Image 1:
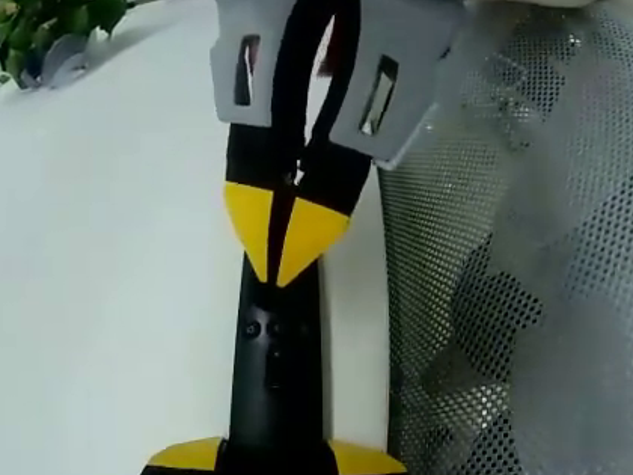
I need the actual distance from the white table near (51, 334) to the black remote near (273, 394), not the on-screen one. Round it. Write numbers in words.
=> thirteen centimetres
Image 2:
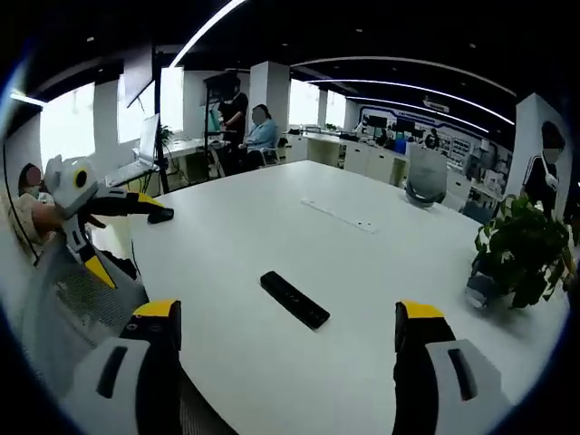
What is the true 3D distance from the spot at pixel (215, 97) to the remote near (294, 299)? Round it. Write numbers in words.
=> two hundred seventeen centimetres
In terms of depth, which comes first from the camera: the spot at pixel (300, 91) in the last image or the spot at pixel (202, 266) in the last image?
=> the spot at pixel (202, 266) in the last image
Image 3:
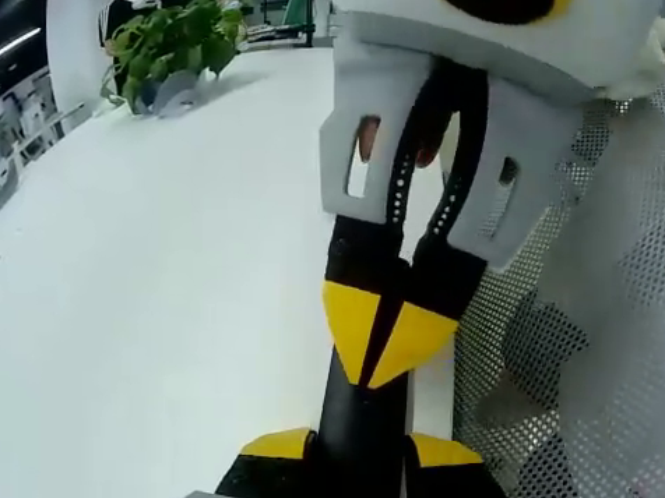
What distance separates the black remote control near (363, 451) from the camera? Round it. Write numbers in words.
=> ten centimetres
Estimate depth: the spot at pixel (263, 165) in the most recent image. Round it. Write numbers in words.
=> twenty-nine centimetres
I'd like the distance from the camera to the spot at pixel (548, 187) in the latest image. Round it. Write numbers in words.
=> seven centimetres
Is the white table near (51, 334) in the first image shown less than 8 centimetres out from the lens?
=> no
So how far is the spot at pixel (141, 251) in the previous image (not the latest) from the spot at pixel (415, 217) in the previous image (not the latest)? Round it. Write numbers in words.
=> ninety-five centimetres
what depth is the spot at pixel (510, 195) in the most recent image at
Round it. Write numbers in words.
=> eight centimetres
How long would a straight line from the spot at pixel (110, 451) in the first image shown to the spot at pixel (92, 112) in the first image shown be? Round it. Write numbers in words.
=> thirty-six centimetres
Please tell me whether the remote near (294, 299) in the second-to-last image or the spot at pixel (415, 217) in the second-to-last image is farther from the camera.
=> the spot at pixel (415, 217) in the second-to-last image
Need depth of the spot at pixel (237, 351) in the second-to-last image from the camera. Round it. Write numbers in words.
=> twenty-three centimetres
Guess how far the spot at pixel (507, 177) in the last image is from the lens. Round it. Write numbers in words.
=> eight centimetres
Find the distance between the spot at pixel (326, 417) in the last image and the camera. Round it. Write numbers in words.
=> eleven centimetres
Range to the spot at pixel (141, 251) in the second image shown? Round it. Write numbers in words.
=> forty centimetres
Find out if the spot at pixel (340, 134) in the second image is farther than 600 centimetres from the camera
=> no
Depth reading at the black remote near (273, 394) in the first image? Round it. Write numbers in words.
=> eleven centimetres
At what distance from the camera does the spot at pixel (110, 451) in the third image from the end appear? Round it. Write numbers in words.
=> ten centimetres
